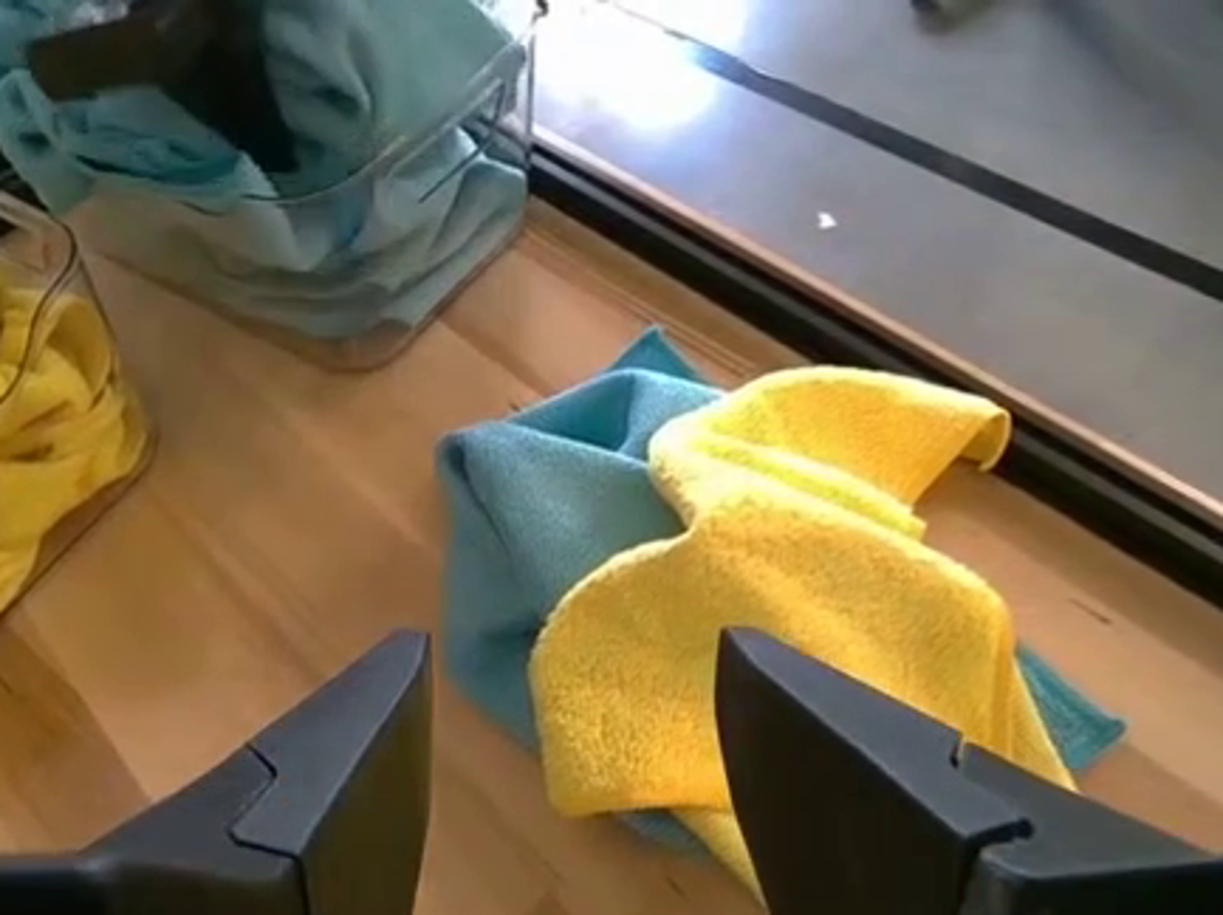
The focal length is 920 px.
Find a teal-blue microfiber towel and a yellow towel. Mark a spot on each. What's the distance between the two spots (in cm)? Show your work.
Teal-blue microfiber towel: pixel (555, 504), depth ≈ 30.7 cm
Yellow towel: pixel (795, 470), depth ≈ 29.3 cm
Difference in the image plane ≈ 7.7 cm
Depth difference = 30.7 − 29.3 = 1.4 cm
Total distance = √(difference in the image plane² + depth difference²) = √(7.7² + 1.4²) = 7.8 cm
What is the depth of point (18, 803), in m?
0.326
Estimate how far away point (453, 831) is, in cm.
30.5
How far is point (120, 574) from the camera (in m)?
0.379
